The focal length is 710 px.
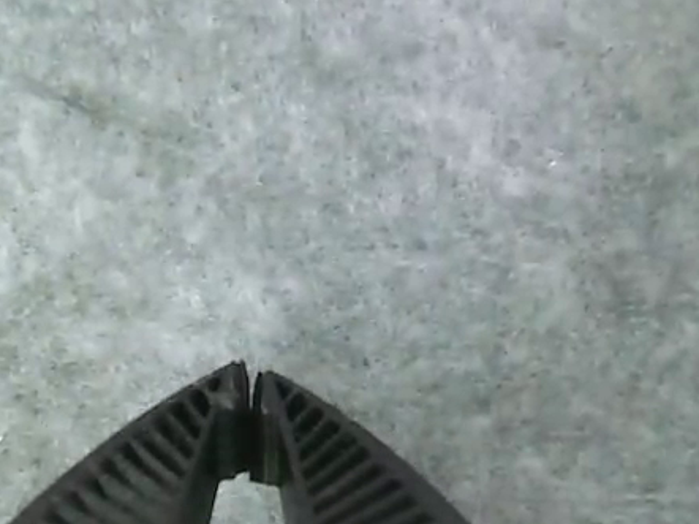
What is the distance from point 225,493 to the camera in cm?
13.3

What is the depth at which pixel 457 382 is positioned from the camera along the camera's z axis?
0.447ft

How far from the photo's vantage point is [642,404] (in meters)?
0.14

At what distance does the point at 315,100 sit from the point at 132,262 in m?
0.05

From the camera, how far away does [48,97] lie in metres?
0.14

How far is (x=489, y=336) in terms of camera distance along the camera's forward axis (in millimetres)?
137

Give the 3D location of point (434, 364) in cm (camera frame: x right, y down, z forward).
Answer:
(1.6, 2.0, 13.6)

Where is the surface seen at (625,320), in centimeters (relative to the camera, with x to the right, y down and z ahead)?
(5.2, 1.1, 13.9)

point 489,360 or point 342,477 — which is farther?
point 489,360

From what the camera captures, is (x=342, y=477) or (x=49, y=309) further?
(x=49, y=309)

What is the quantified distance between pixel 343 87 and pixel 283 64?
0.01 m

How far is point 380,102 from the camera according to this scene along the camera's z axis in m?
0.14

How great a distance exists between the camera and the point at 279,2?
14.3 cm

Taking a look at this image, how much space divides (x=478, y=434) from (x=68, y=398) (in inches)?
3.08

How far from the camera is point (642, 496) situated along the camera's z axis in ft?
0.44

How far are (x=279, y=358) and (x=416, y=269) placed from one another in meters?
0.03

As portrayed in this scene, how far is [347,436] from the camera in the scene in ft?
0.36

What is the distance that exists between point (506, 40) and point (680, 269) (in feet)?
0.18

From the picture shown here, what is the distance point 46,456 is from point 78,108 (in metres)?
0.07

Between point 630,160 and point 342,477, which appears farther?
point 630,160

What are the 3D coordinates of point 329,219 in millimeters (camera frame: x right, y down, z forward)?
(-4, -8, 139)
